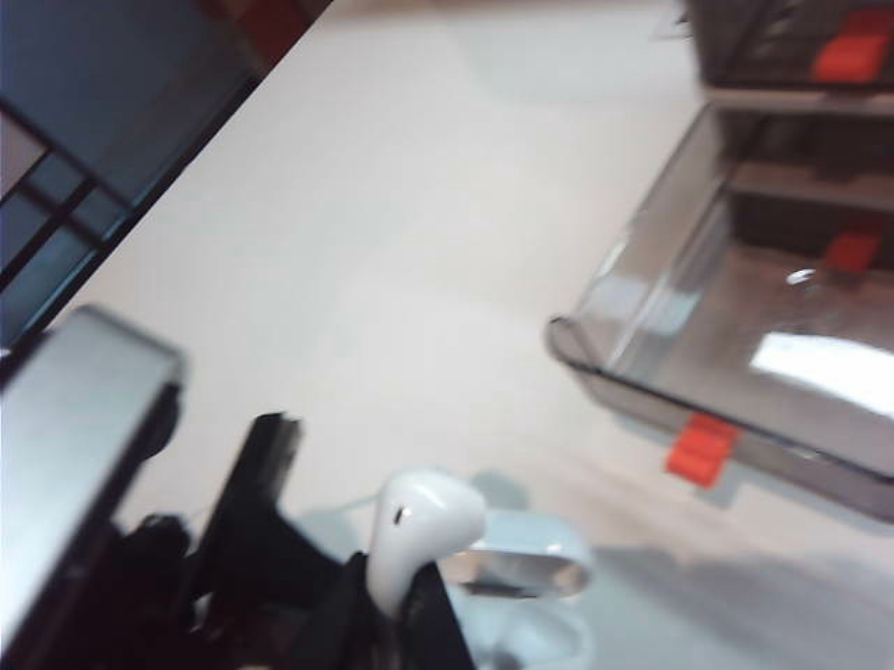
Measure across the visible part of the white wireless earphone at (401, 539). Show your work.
Real size ≈ 1.9 cm
Edge pixels: (366, 573), (462, 482)
Size in the image = √((462 - 366)² + (573 - 482)²) = 132 px
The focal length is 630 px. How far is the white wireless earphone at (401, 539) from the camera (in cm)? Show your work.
Depth = focal length · real size / size in the image = 630 · 1.9 / 132 = 9.1 cm
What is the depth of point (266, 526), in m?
0.165
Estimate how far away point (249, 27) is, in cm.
254.3
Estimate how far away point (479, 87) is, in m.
0.544
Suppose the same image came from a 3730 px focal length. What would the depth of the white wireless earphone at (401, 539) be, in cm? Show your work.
Depth = focal length · real size / size in the image = 3730 · 1.9 / 132 = 53.7 cm
